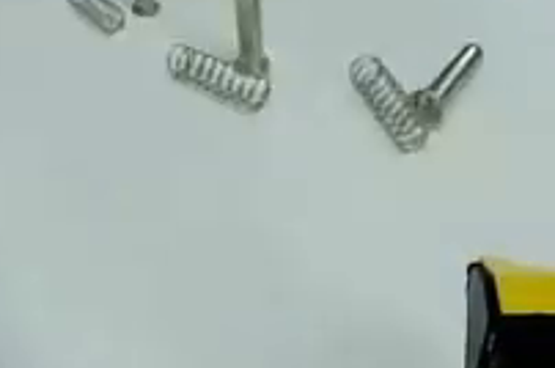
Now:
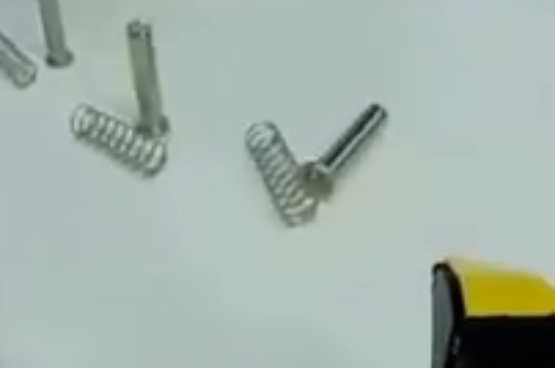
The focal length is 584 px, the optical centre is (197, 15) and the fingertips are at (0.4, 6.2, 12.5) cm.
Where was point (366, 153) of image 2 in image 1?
[469, 83]
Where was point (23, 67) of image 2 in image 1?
[110, 14]
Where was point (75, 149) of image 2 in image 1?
[171, 88]
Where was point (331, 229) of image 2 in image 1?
[441, 155]
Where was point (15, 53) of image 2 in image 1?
[101, 1]
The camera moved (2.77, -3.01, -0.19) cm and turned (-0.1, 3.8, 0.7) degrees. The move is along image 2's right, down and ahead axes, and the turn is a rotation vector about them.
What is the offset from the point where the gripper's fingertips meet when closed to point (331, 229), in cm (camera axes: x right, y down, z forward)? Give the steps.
Match in image 1: (441, 155)
Lens distortion: large, but it has little effect on this depth
With the camera's turn undone = (441, 155) rotated by (0.1, -3.8, -0.7) degrees = (398, 148)
Disparity in y = 148 - 229 = -81 px
Pixels from centre = 148 - 15 = 133 px
Depth = (focal length * move down - pixels from centre * move ahead) / disparity = (584 * (-3.01) - 133 * (-0.19)) / (-81) = (-1757.84 - (-25.27)) / (-81) = -1732.57 / (-81) = 21.4 cm
Right of the camera ~ 5.2 cm
Down from the camera ~ 8.4 cm
From the fingertips = (right, down, depth) - fingertips = (5.2, 8.4, 21.4) - (0.4, 6.2, 12.5) = (4.8, 2.2, 8.9) cm
If I closed now, would that point be between the fingertips? no
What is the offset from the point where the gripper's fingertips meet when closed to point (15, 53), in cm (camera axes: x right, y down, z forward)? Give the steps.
Match in image 1: (101, 1)
Lens distortion: small
With the camera's turn undone = (101, 1) rotated by (0.1, -3.8, -0.7) degrees = (61, 1)
Disparity in y = 1 - 53 = -52 px
Pixels from centre = 1 - 15 = -14 px
Depth = (focal length * move down - pixels from centre * move ahead) / disparity = (584 * (-3.01) - (-14) * (-0.19)) / (-52) = (-1757.84 - 2.66) / (-52) = -1760.5 / (-52) = 33.9 cm
Right of the camera ~ -11.0 cm
Down from the camera ~ 2.3 cm
From the fingertips = (right, down, depth) - fingertips = (-11.0, 2.3, 33.9) - (0.4, 6.2, 12.5) = (-11.4, -3.9, 21.4) cm
If I closed now, would that point be between the fingertips? no
